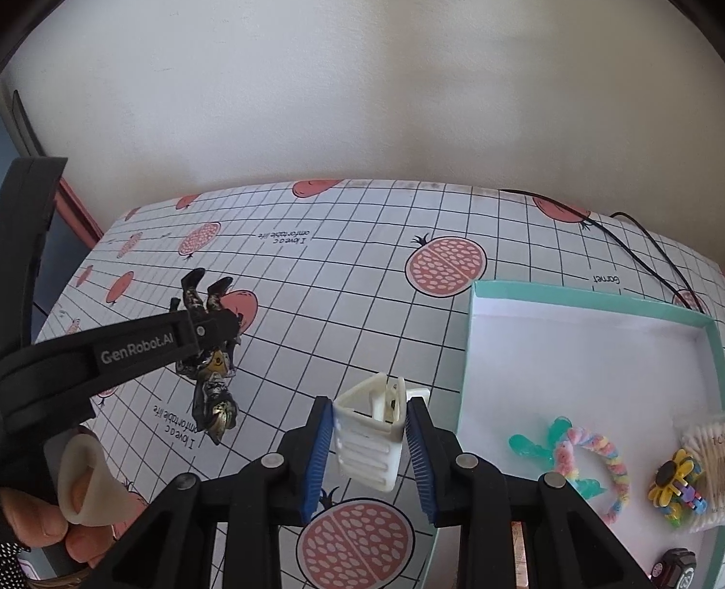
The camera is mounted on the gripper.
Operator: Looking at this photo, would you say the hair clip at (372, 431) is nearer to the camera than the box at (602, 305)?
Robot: yes
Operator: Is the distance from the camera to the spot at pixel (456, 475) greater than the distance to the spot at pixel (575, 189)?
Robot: no
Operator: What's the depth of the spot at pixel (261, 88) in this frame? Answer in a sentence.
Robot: I'd say 33.8 centimeters.
